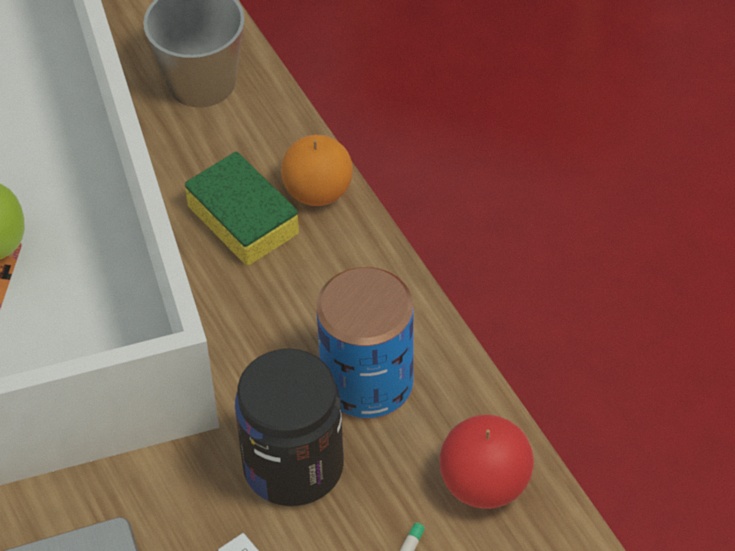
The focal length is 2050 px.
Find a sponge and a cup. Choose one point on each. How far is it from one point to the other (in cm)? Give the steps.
Sponge: at (242, 208), depth ≈ 172.0 cm
Cup: at (194, 37), depth ≈ 184.8 cm
Difference across the image ≈ 16.6 cm
Depth difference = 184.8 - 172.0 = 12.8 cm
Straight-line distance = √(difference across the image² + depth difference²) = √(16.6² + 12.8²) = 21.0 cm
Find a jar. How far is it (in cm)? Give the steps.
Location: (289, 427)
Opposite edges: (238, 430), (341, 424)
Size in pixels = √((341 - 238)² + (430 - 424)²) = 103 px
Physical size ≈ 7.7 cm
Depth = focal length · physical size / size in pixels = 2050 · 7.7 / 103 = 153.3 cm
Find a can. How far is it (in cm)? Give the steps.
Location: (367, 340)
Opposite edges: (318, 342), (413, 342)
Size in pixels = 413 - 318 = 95 px
Physical size ≈ 7.2 cm
Depth = focal length · physical size / size in pixels = 2050 · 7.2 / 95 = 155.4 cm
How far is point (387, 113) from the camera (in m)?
2.929
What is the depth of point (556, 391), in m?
2.640
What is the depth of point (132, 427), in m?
1.593
